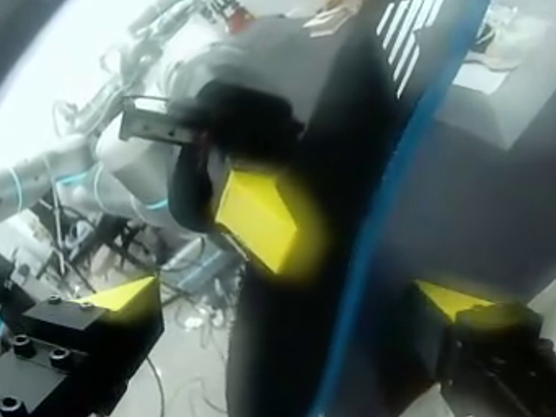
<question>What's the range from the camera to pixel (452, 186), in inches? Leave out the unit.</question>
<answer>17.3</answer>
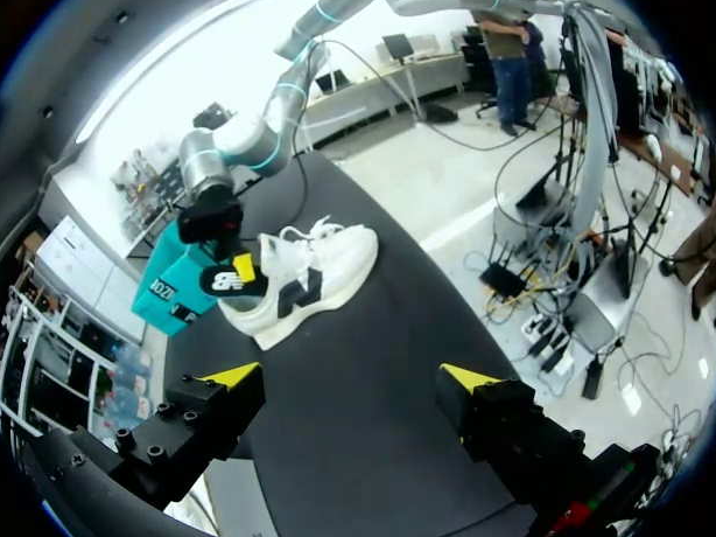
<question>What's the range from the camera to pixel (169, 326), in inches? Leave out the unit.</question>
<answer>20.5</answer>
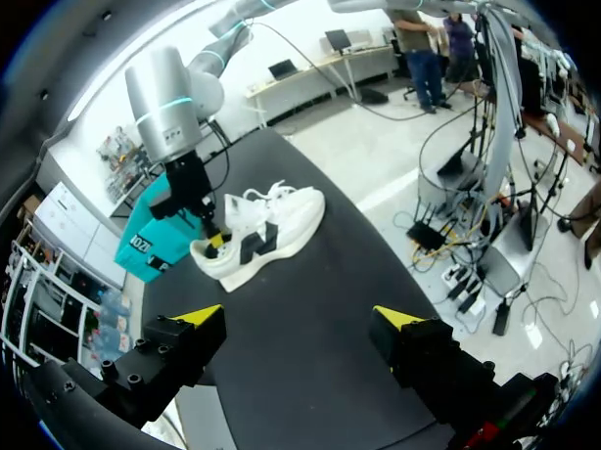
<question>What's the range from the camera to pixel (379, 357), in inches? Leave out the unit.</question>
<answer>9.1</answer>
